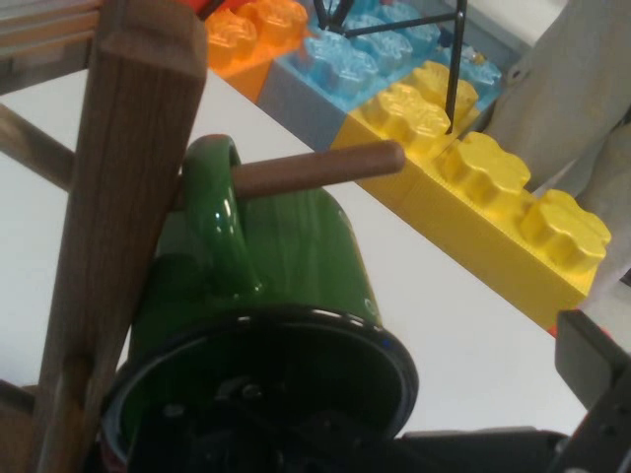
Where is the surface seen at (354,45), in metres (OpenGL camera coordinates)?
(0.063, 0.319, -1.002)

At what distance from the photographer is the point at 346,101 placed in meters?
0.909

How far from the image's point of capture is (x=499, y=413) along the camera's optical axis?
494 millimetres

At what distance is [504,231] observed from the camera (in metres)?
0.849

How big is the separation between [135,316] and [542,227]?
2.490 ft

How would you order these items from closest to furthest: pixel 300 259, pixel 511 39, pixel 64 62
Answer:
pixel 300 259 → pixel 64 62 → pixel 511 39

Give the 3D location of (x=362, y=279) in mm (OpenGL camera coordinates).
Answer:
(14, -13, -182)

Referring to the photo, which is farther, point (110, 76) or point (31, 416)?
point (31, 416)

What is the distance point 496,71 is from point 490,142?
0.877ft

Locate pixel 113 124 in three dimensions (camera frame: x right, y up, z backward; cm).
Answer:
(-4.3, 2.4, -12.6)

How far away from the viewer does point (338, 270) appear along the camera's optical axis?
0.173 metres

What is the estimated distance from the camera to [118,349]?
0.187 meters

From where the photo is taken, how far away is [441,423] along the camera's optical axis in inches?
18.28

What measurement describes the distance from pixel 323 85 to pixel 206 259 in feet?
2.659

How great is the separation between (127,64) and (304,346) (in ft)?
0.290

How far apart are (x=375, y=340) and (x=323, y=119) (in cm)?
78.5

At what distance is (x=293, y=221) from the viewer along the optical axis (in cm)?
18.0

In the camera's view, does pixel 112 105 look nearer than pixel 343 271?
Yes

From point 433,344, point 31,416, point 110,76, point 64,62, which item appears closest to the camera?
point 110,76

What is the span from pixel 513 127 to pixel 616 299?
36.05 inches

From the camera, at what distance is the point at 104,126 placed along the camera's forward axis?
0.416ft

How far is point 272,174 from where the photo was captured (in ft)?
0.502
